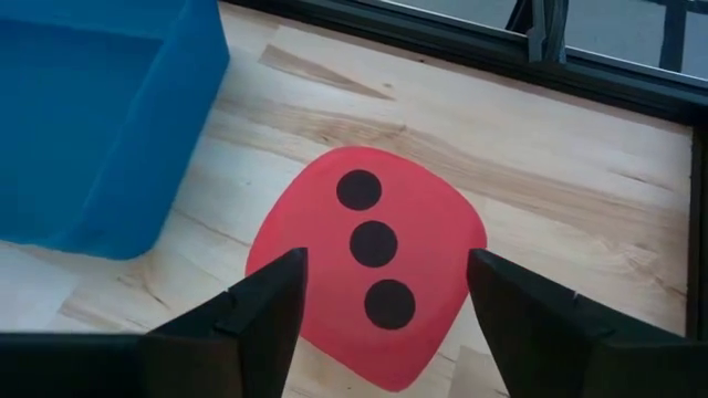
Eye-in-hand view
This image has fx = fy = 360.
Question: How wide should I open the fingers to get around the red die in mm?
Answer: 75mm

